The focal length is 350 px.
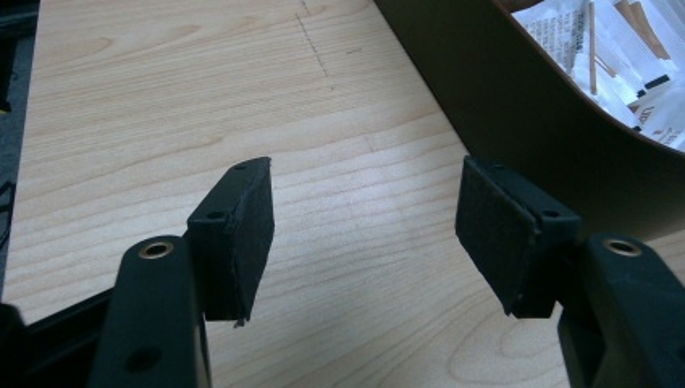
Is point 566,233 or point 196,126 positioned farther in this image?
point 196,126

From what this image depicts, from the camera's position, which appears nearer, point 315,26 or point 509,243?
point 509,243

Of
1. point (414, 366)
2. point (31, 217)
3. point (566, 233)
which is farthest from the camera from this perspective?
point (31, 217)

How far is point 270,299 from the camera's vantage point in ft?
0.439

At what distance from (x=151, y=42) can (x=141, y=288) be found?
0.197 meters

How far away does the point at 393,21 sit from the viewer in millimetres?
221

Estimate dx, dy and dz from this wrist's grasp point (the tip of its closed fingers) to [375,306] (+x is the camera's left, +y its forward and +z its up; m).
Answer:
(-0.008, 0.027, -0.048)

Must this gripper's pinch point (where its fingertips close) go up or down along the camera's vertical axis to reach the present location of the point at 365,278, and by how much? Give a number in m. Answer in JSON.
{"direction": "down", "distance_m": 0.038}

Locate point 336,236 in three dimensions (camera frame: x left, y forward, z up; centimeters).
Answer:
(0.2, 14.9, -1.8)

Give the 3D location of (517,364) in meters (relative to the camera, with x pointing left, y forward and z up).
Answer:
(-0.064, 0.127, -0.062)

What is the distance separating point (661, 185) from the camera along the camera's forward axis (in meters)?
0.106

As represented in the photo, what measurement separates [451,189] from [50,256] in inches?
6.71

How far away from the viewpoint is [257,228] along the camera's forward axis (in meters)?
0.093

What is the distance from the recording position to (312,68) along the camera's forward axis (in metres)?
0.202

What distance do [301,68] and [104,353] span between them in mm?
180

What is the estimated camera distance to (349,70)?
0.204m

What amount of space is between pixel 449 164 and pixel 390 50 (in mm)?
88

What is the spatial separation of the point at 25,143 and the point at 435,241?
0.195 m

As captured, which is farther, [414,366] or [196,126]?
[196,126]

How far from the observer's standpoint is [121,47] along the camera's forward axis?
0.203 m

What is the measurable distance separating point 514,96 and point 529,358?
99mm

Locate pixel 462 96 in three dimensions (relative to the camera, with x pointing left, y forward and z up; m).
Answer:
(-0.058, 0.169, 0.048)

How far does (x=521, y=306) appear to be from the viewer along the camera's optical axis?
0.262 ft

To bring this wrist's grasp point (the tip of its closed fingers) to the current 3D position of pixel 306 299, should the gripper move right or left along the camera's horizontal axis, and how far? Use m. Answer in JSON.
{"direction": "left", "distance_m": 0.019}

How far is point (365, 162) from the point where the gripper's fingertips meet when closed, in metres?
0.063

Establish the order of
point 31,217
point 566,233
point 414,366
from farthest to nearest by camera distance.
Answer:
point 31,217 > point 414,366 > point 566,233

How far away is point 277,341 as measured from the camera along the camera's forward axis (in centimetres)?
12.6
